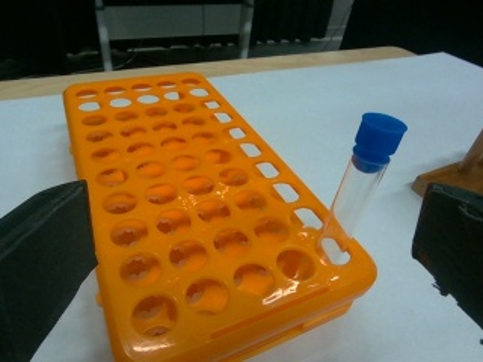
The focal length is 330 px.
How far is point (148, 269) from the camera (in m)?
0.15
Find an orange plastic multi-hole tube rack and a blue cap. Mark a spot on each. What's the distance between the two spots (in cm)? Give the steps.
Orange plastic multi-hole tube rack: pixel (221, 279), depth ~ 14.5 cm
Blue cap: pixel (382, 128), depth ~ 11.8 cm
Gap across the image ~ 8.6 cm
Depth gap = 14.5 - 11.8 = 2.7 cm
Straight-line distance = sqrt(gap across the image**2 + depth gap**2) = sqrt(8.6**2 + 2.7**2) = 9.0 cm
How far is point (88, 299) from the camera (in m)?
0.18
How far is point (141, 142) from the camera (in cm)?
22.1
